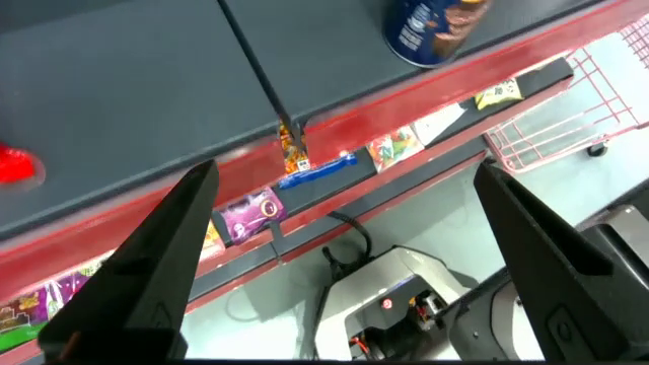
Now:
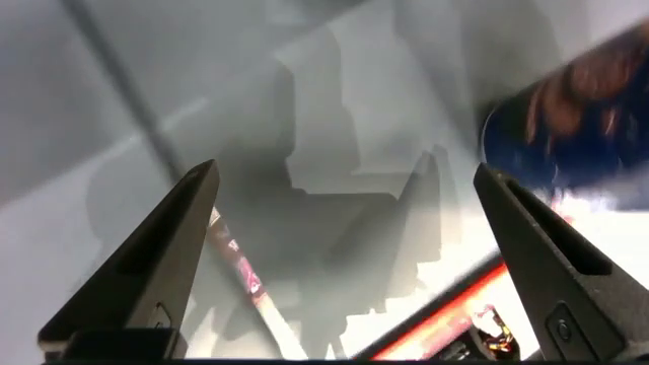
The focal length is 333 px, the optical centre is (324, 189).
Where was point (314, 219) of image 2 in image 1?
[313, 42]
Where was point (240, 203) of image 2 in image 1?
[269, 27]
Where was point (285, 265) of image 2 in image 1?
[292, 61]
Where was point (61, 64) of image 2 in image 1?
out of view
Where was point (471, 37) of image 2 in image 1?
out of view
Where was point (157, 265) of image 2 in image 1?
on the gripper
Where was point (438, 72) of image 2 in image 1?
out of view
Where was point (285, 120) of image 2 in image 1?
out of view
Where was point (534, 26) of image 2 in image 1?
out of view
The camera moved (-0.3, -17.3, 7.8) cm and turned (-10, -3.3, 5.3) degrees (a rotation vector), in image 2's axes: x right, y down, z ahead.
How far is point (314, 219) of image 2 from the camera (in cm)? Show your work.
Same point in image 1: (313, 42)
Lens distortion: small
With the camera's turn undone = (313, 42) rotated by (10, 3.3, -5.3) degrees = (314, -33)
Shift in y = -33 - 219 = -252 px
Pixels from centre = -33 - 189 = -222 px
Depth = (focal length * move down - pixels from centre * move ahead) / shift = (333 * (-17.3) - (-222) * 7.8) / (-252) = (-5760.9 - (-1731.6)) / (-252) = -4029.3 / (-252) = 16.0 cm
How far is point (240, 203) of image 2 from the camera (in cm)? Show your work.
Same point in image 1: (269, 27)
Lens distortion: small
With the camera's turn undone = (269, 27) rotated by (10, 3.3, -5.3) degrees = (265, -44)
Shift in y = -44 - 203 = -247 px
Pixels from centre = -44 - 189 = -233 px
Depth = (focal length * move down - pixels from centre * move ahead) / shift = (333 * (-17.3) - (-233) * 7.8) / (-247) = (-5760.9 - (-1817.4)) / (-247) = -3943.5 / (-247) = 16.0 cm
